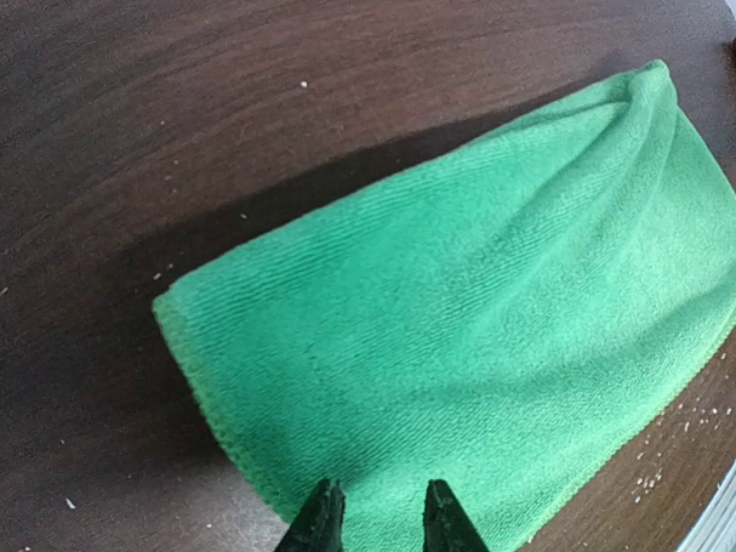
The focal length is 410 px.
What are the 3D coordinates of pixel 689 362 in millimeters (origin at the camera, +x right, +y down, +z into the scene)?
(166, 43, 162)

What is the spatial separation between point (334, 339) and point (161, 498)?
83mm

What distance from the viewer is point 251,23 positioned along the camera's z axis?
0.13 m

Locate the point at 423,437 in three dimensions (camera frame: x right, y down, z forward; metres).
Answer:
(0.017, 0.051, 0.120)

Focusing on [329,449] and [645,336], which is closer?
[329,449]

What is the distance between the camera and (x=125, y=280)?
0.11 meters

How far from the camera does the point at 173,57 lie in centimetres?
12.1

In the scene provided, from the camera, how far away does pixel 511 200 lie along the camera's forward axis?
14.2 cm

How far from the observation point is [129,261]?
0.377 feet

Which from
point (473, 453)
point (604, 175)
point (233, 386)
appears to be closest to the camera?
point (233, 386)

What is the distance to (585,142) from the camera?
0.515 ft

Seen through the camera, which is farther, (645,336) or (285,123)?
(645,336)

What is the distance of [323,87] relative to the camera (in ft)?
0.45

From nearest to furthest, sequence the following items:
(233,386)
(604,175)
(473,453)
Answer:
(233,386) → (473,453) → (604,175)

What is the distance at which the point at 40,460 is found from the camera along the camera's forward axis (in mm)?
99

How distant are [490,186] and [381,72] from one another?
6.1 centimetres

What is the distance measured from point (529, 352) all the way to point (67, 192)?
0.561ft

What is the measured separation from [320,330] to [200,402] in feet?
0.13

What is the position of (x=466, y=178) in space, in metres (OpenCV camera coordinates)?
(0.034, -0.034, 0.136)

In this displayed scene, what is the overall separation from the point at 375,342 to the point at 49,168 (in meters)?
0.12

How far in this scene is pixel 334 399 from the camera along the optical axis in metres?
0.12

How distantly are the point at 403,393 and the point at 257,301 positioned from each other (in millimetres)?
52

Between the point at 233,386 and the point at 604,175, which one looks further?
the point at 604,175
